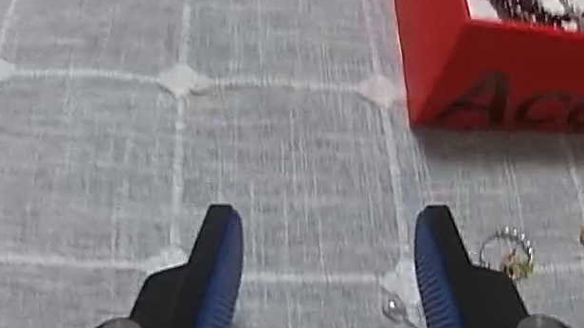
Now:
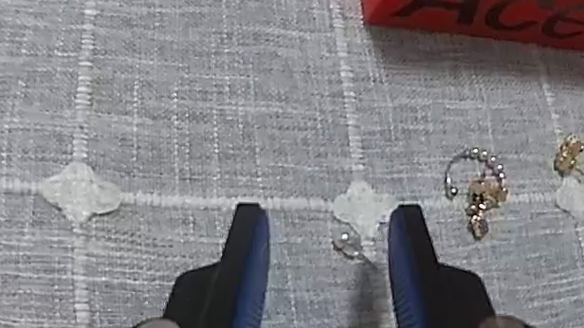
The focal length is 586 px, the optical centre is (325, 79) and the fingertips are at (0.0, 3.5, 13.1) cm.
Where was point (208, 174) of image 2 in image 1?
[280, 256]
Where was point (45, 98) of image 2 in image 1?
[146, 195]
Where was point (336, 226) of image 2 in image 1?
[384, 296]
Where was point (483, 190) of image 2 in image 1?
[513, 263]
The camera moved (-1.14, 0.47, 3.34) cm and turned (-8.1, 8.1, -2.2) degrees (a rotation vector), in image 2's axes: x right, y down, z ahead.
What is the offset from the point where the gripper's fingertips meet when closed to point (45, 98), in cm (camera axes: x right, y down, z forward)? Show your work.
Same point in image 1: (146, 195)
Lens distortion: too large to triangulate
Estimated depth ≈ 13.6 cm
Right of the camera ≈ -7.0 cm
Down from the camera ≈ 0.5 cm
From the fingertips = (right, down, depth) − fingertips = (-7.0, 0.5, 13.6) − (0.0, 3.5, 13.1) = (-7.0, -3.0, 0.5) cm
If I closed now, would that point be between the fingertips? no
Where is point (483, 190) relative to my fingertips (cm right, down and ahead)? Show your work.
Same point in image 1: (513, 263)
Lens distortion: too large to triangulate
Estimated depth ≈ 16.1 cm
Right of the camera ≈ 4.5 cm
Down from the camera ≈ 3.2 cm
From the fingertips = (right, down, depth) − fingertips = (4.5, 3.2, 16.1) − (0.0, 3.5, 13.1) = (4.5, -0.3, 3.0) cm
If I closed now, would that point be between the fingertips? no
